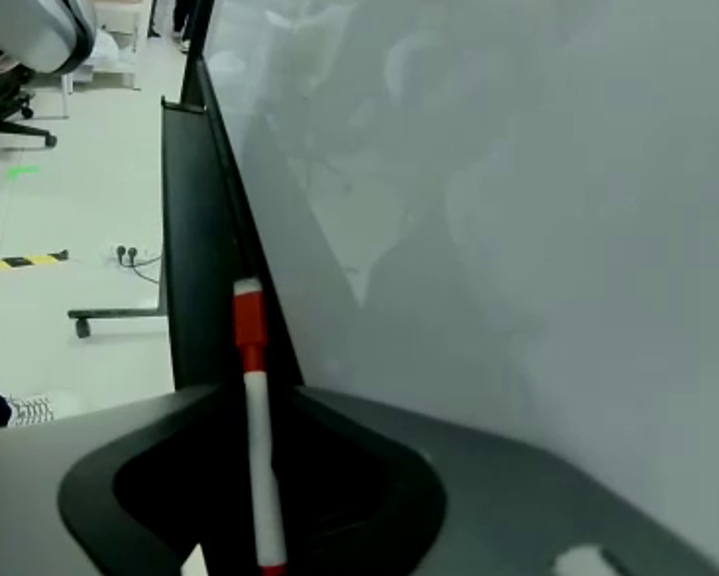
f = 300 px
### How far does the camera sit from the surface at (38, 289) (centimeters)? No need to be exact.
I'd say 54 centimeters.

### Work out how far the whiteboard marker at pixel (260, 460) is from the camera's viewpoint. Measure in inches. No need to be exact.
Depth: 4 inches.

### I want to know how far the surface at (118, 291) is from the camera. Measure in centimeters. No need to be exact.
That's 70 centimeters.

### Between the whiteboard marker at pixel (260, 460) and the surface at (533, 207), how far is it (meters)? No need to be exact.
The distance is about 0.12 meters.

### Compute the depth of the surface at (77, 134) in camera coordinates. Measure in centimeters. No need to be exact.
Approximately 80 centimeters.

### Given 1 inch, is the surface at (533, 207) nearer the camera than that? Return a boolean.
False

